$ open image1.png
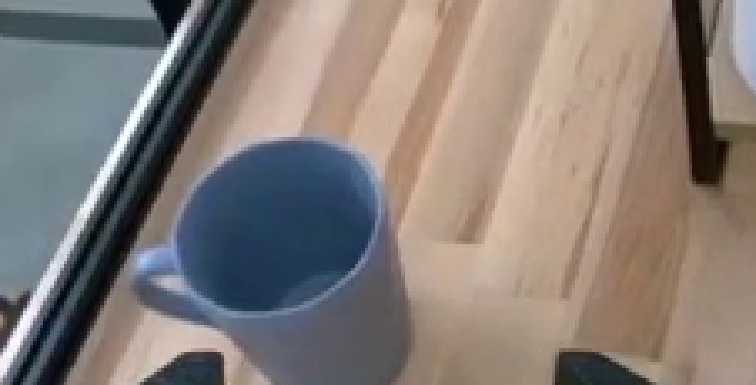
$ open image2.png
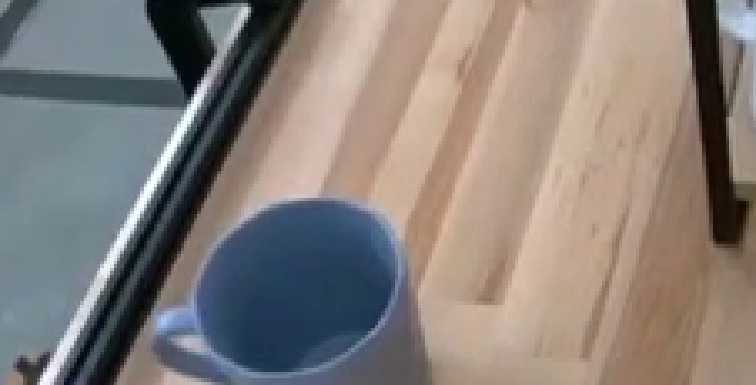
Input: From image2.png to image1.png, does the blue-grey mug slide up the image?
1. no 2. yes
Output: 2.
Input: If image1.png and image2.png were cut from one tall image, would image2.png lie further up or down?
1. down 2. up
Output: 2.
